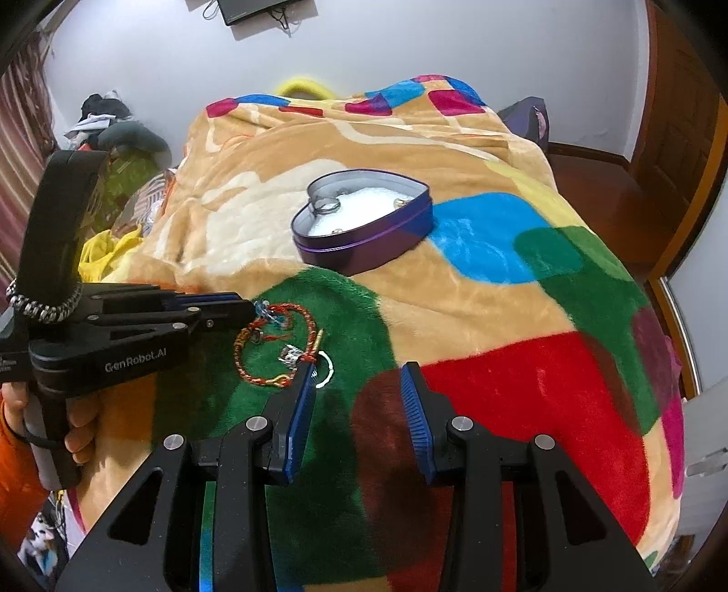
1. What's the depth of point [396, 299] in this frame, in cm? Leave out the unit.
15.9
2. Between point [188, 304] and point [297, 256], how far is it, in cm? Leave out the unit.
8.8
3. Depth to point [297, 256], please. [cm] Leave out the unit.
20.7
4. which one closer to camera, point [281, 74] or point [131, 289]?
point [131, 289]
5. I want the one farther from the camera, point [510, 140] or point [415, 129].
point [415, 129]
6. Give the depth of point [188, 304] relative to the camera. [cm] Leave out the unit.
15.1
7. Estimate how far point [510, 140] lies from point [281, 74] in the physical scene. [cm] Leave out the unit.
121.7
